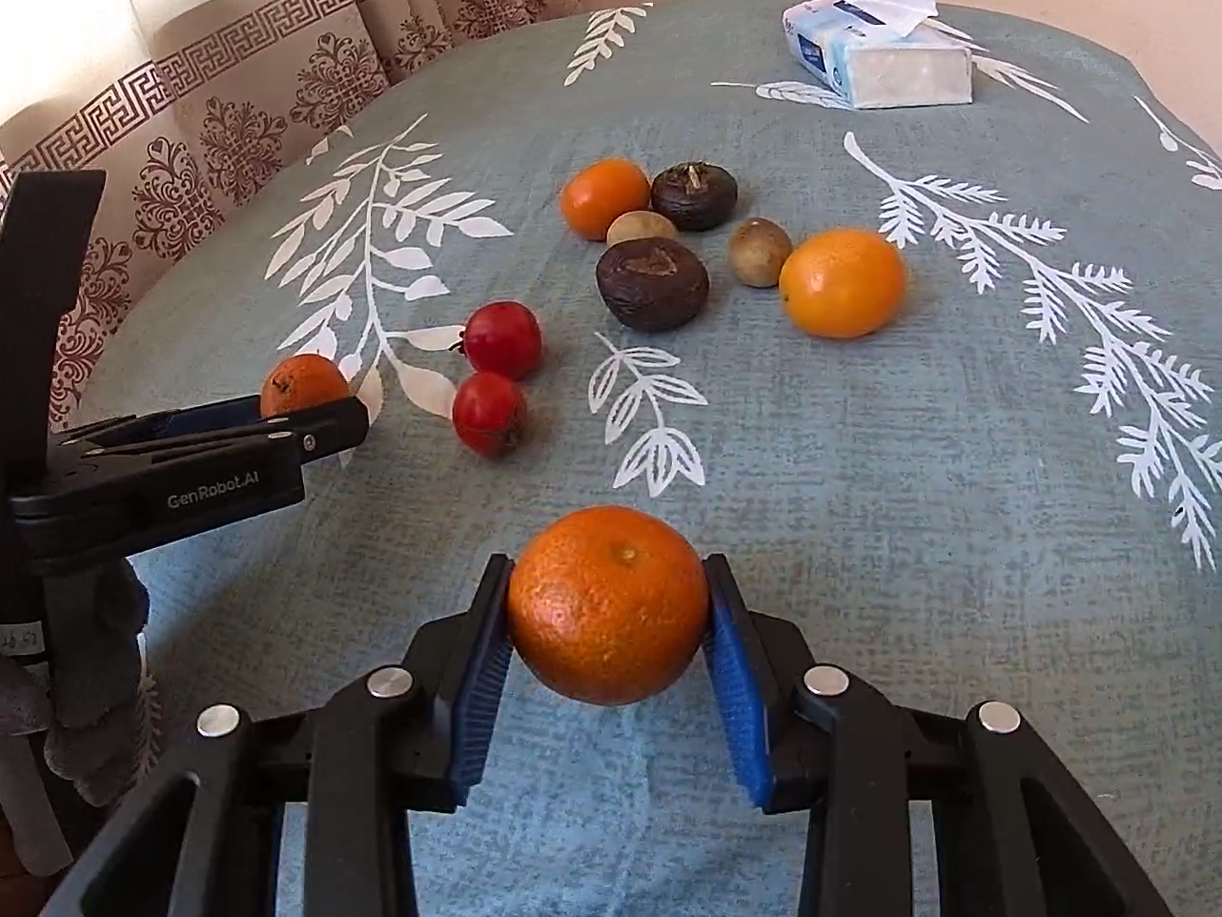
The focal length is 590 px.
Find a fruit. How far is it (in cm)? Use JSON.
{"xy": [606, 594], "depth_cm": 9.8}
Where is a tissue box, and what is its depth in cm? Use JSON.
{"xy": [839, 39], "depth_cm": 27.7}
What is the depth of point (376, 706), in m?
0.070
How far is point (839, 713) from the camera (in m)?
0.068
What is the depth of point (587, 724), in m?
0.128
